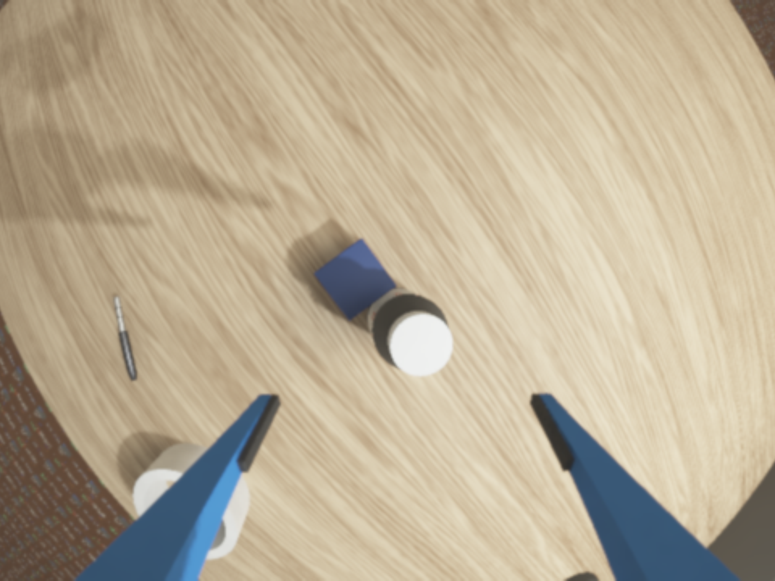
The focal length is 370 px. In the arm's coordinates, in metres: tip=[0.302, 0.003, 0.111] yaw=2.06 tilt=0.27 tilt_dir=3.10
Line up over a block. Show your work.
Block: at (356, 280)
Going straight down, the gripper lands at: (381, 341)
Error right in the picture ≈ -0.013 m
Error up in the picture ≈ 0.032 m
Picture right, in the arm's axes = (cos(yaw), sin(yaw)) = (cos(2.06), sin(2.06)) = (-0.470, 0.883)
Picture up, in the arm's axes = (-sin(yaw), cos(yaw)) = (-0.883, -0.470)
Move = error right × picture right + error up × picture up = -0.013 × (-0.470, 0.883) + 0.032 × (-0.883, -0.470) = (-0.022, -0.027) m
Goal = tip + move = (0.302, 0.003) + (-0.022, -0.027) = (0.280, -0.024) m
Length of the move = √((-0.022)² + (-0.027)²) = 0.035 m
Already lined up (within 0.02 m)? 0.035 ≥ 0.02, so no
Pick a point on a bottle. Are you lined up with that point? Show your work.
Bottle: at (412, 334)
Going straight down, the gripper lands at: (381, 341)
Error right in the picture ≈ 0.013 m
Error up in the picture ≈ 0.008 m
Picture right, in the arm's axes = (cos(yaw), sin(yaw)) = (cos(2.06), sin(2.06)) = (-0.470, 0.883)
Picture up, in the arm's axes = (-sin(yaw), cos(yaw)) = (-0.883, -0.470)
Move = error right × picture right + error up × picture up = 0.013 × (-0.470, 0.883) + 0.008 × (-0.883, -0.470) = (-0.013, 0.008) m
Goal = tip + move = (0.302, 0.003) + (-0.013, 0.008) = (0.289, 0.011) m
Length of the move = √((-0.013)² + 0.008²) = 0.015 m
Lined up (within 0.02 m)? 0.015 < 0.02, so yes
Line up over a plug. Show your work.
Plug: at (125, 341)
Going straight down, the gripper lands at: (381, 341)
Error right in the picture ≈ -0.208 m
Error up in the picture ≈ -0.017 m
Picture right, in the arm's axes = (cos(yaw), sin(yaw)) = (cos(2.06), sin(2.06)) = (-0.470, 0.883)
Picture up, in the arm's axes = (-sin(yaw), cos(yaw)) = (-0.883, -0.470)
Move = error right × picture right + error up × picture up = -0.208 × (-0.470, 0.883) + (-0.017) × (-0.883, -0.470) = (0.113, -0.176) m
Goal = tip + move = (0.302, 0.003) + (0.113, -0.176) = (0.415, -0.173) m
Length of the move = √(0.113² + (-0.176)²) = 0.209 m
Already lined up (within 0.02 m)? 0.209 ≥ 0.02, so no
